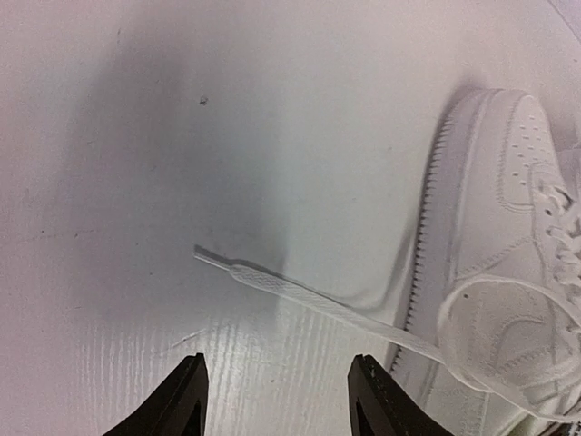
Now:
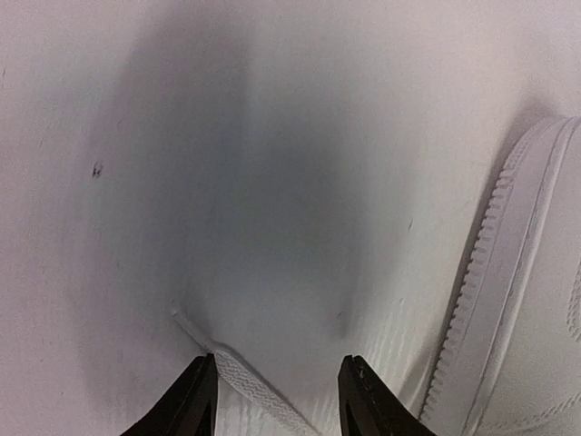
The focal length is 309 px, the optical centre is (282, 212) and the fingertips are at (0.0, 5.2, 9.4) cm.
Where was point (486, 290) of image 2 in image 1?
[441, 187]
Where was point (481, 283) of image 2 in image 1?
[438, 184]
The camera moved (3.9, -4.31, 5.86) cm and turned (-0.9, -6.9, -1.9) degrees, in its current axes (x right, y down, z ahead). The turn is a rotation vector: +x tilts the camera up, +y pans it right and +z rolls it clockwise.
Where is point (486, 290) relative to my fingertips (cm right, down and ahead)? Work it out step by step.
Match in image 1: (441, 187)
Lens distortion: too large to triangulate
Estimated depth ≈ 9.8 cm
Right of the camera ≈ 7.7 cm
Down from the camera ≈ 2.9 cm
Offset = (right, down, depth) - fingertips = (7.7, 2.9, 9.8) - (0.0, 5.2, 9.4) = (7.7, -2.3, 0.4) cm
Is that point where the fingertips would close? no
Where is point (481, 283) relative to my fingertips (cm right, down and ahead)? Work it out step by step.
Match in image 1: (438, 184)
Lens distortion: too large to triangulate
Estimated depth ≈ 10.0 cm
Right of the camera ≈ 7.7 cm
Down from the camera ≈ 2.7 cm
Offset = (right, down, depth) - fingertips = (7.7, 2.7, 10.0) - (0.0, 5.2, 9.4) = (7.7, -2.5, 0.6) cm
Is that point where the fingertips would close? no
